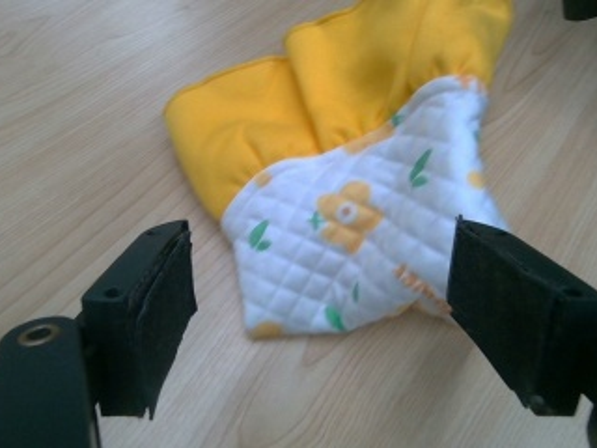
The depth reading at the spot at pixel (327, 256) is 17 centimetres.
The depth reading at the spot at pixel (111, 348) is 7 centimetres.
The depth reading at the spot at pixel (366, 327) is 19 centimetres.
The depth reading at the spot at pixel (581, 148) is 25 centimetres.
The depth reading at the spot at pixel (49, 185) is 21 centimetres.
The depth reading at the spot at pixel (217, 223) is 21 centimetres.
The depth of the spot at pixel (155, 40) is 27 centimetres.
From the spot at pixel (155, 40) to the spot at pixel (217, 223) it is 15 centimetres.
